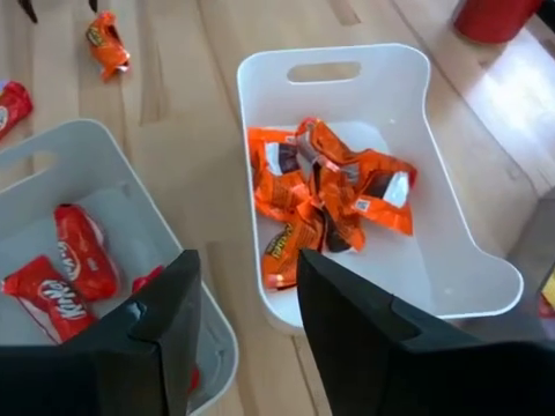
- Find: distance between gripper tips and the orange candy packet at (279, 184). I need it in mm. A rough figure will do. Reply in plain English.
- About 177 millimeters straight-line.
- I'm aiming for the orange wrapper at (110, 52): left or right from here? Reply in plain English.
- Left for the orange wrapper at (110, 52).
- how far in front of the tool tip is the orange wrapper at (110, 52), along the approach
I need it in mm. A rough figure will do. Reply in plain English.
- 301 millimeters more.
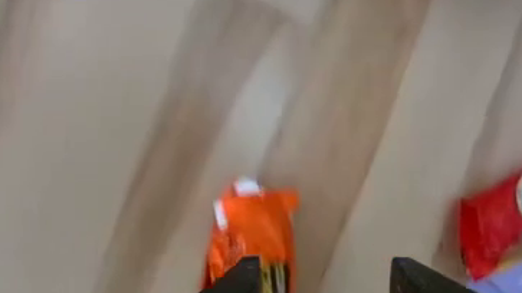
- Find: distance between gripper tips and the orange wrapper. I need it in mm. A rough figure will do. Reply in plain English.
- About 63 millimeters straight-line.
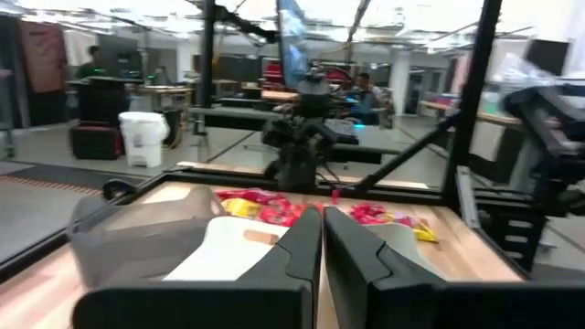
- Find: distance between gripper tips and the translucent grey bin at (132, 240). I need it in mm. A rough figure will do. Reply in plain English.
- About 351 millimeters straight-line.
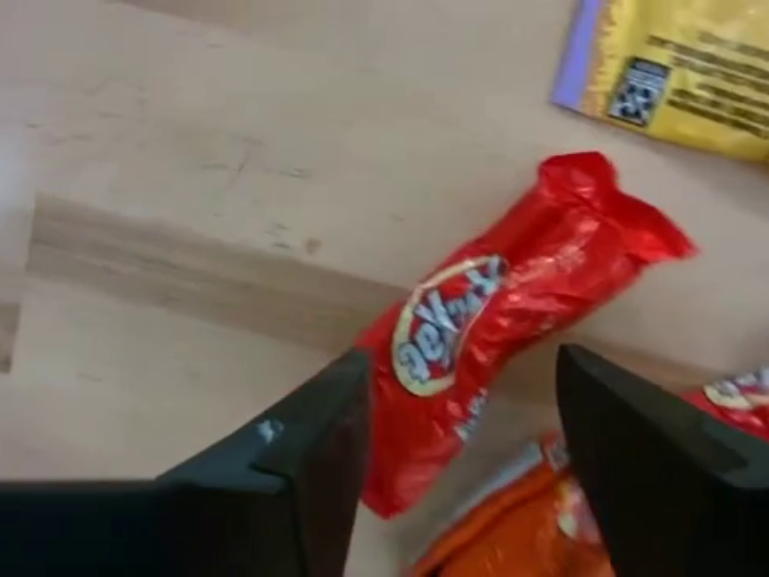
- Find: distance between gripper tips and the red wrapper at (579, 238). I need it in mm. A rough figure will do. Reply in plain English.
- About 34 millimeters straight-line.
